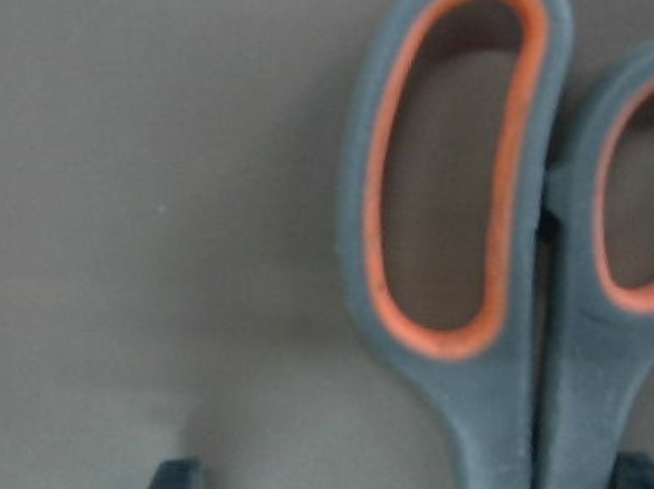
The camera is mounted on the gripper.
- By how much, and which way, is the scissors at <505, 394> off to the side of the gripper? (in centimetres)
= right 1.7
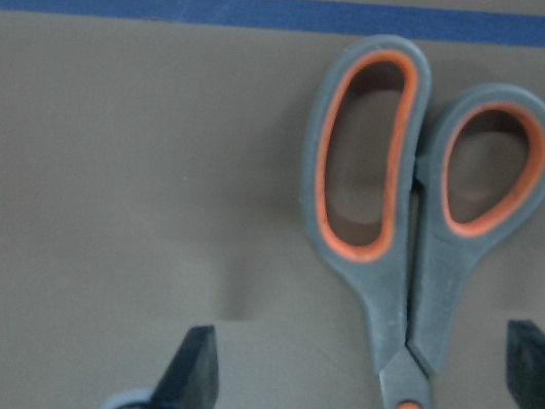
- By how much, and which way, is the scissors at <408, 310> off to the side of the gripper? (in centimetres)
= right 1.6
